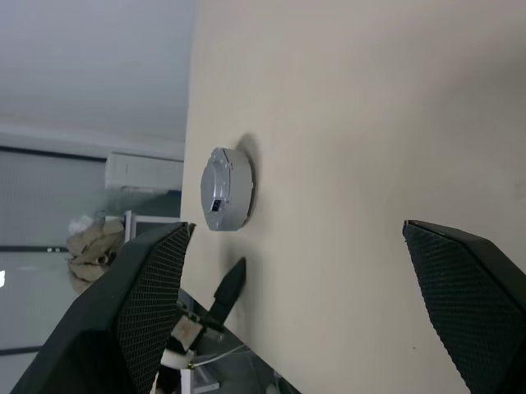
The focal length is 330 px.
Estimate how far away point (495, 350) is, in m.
0.063
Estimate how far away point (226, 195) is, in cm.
34.3
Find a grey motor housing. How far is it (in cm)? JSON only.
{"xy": [227, 184], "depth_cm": 34.1}
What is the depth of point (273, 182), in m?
0.315
